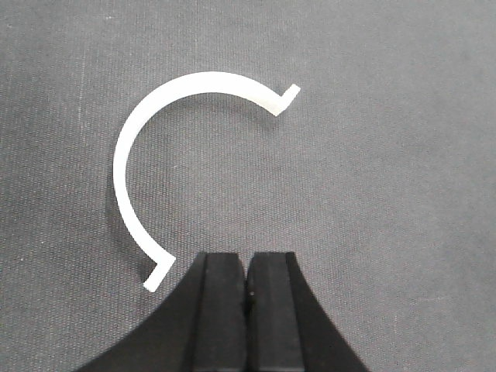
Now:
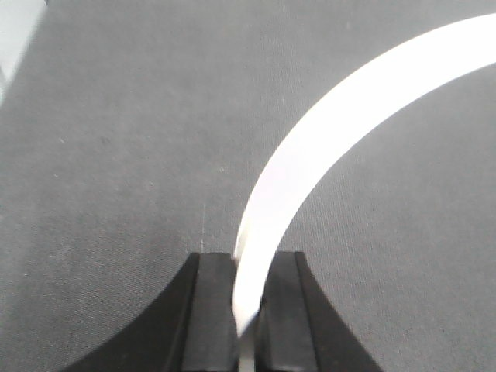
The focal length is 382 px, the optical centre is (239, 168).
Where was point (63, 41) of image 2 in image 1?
out of view
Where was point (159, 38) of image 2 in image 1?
out of view
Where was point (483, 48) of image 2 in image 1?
out of view
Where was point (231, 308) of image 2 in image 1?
moved
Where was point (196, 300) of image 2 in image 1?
on the gripper
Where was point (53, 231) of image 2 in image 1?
out of view
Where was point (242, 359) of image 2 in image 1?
moved
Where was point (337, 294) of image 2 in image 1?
[233, 175]
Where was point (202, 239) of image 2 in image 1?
[80, 106]
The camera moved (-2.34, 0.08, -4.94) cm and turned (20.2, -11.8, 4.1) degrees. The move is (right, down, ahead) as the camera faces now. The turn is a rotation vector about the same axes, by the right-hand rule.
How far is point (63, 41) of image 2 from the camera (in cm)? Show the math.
Same point in image 1: out of view, so can't triangulate
Estimated depth: about 52.4 cm
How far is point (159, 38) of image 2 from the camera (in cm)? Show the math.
Same point in image 1: out of view, so can't triangulate
Estimated depth: about 53.2 cm
